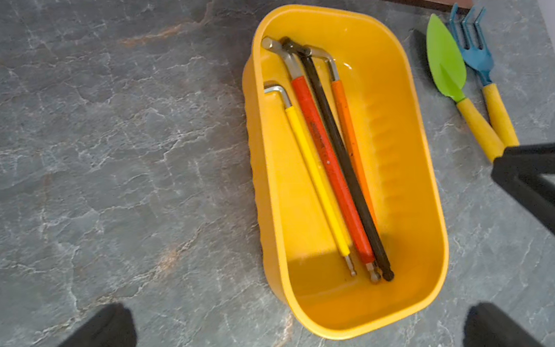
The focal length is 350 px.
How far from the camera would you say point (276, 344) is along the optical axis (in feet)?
1.00

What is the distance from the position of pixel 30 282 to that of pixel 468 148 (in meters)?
0.46

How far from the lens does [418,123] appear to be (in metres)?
0.31

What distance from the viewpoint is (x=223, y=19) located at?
0.32 m

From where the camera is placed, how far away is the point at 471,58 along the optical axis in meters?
0.46

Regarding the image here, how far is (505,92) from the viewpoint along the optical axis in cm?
49.4

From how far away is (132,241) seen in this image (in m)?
0.27

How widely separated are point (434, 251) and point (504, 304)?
0.612ft

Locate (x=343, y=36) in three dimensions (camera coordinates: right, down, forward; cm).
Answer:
(6.6, -12.6, 32.6)

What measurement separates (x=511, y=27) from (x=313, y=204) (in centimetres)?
47.7

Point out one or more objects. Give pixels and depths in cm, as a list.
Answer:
- blue fork (472,43): 46.8 cm
- green trowel (445,61): 43.3 cm

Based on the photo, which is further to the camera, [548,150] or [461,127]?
[461,127]

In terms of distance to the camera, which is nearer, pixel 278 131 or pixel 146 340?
pixel 146 340

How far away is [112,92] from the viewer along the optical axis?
27.5cm

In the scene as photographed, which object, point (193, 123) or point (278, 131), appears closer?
point (193, 123)

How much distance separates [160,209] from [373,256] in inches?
7.64

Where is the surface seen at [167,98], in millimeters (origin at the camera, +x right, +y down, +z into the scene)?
(-91, -60, 292)

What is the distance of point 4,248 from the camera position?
0.24 meters
